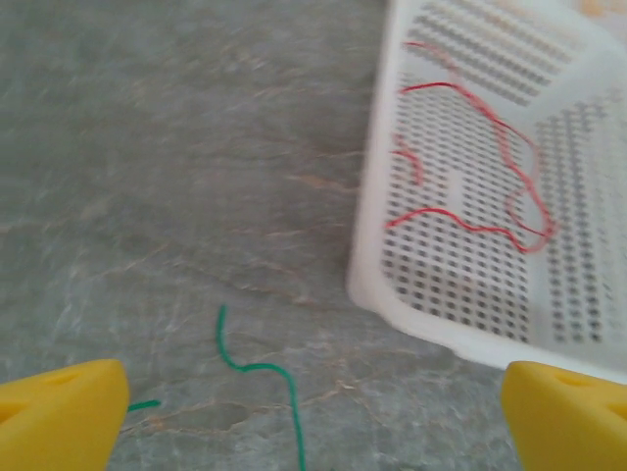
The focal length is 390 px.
Question: do i go right to grab the white basket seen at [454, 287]? Yes or no?
Answer: Yes

